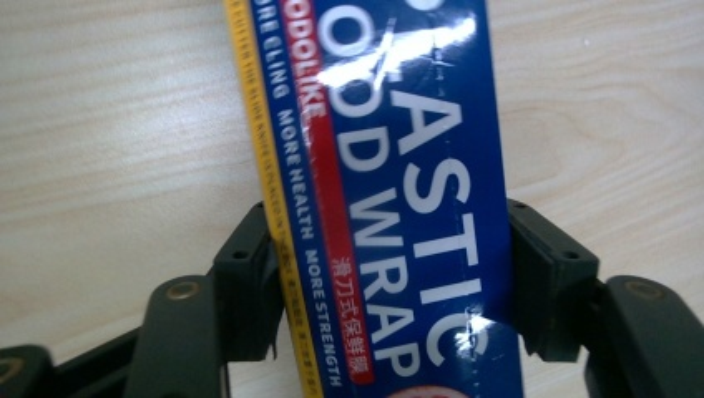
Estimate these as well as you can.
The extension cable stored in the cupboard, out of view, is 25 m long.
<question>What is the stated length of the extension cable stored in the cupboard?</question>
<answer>25 m</answer>
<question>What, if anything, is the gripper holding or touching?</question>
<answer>The gripper is holding a blue box of plastic food wrap between its jaws.</answer>
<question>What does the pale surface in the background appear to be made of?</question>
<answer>It appears to be made of light wood or a wood-effect laminate.</answer>
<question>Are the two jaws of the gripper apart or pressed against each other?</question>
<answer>Apart</answer>
<question>Tell me how far into the scene the plastic wrap box located at (382, 181) sits, measured from the camera.</question>
<answer>76 millimetres</answer>
<question>Where along the depth axis is point (535, 140), counting from the camera?</question>
<answer>139 millimetres</answer>
